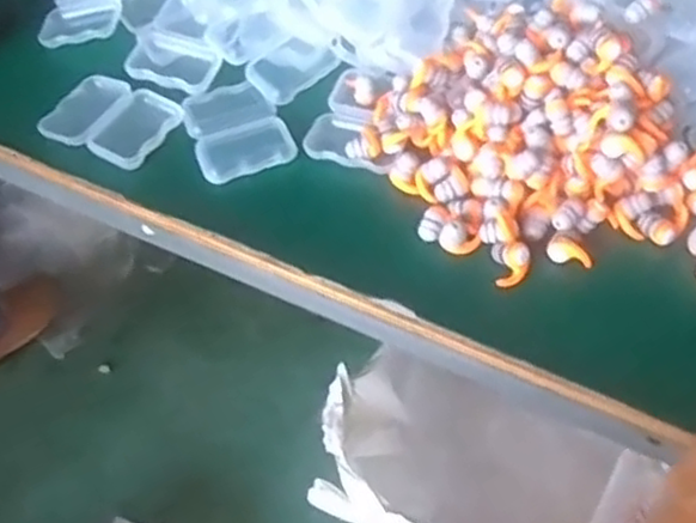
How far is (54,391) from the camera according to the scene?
46.76 inches

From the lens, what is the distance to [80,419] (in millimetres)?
1174

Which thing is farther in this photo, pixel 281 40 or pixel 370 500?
pixel 370 500

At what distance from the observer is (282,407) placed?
1.233m

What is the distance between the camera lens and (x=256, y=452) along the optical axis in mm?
1198

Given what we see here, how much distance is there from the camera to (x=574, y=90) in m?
0.443

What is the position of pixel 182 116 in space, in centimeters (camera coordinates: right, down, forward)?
(-10.2, -8.9, 50.5)

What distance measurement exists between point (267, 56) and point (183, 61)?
0.057m

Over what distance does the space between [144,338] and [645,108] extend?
3.173 feet

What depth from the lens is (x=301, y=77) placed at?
0.528 metres

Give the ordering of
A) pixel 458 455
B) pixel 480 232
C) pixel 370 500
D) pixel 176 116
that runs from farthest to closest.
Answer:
pixel 458 455 > pixel 370 500 > pixel 176 116 > pixel 480 232

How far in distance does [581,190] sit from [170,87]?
255mm

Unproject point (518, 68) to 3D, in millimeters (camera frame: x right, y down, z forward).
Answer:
(92, -104, 443)

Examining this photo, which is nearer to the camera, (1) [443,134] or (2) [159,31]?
(1) [443,134]

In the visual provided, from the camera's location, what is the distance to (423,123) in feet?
1.550

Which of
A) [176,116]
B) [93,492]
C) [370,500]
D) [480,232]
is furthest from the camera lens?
[93,492]

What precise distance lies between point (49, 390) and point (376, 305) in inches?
35.27

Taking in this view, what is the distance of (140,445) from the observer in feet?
3.885

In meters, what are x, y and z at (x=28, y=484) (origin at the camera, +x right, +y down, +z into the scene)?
(-0.426, 0.296, 1.109)

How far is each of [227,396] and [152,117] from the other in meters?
0.785

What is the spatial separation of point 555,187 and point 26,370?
983 millimetres

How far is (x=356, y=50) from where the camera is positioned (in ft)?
1.653

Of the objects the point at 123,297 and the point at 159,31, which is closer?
the point at 159,31
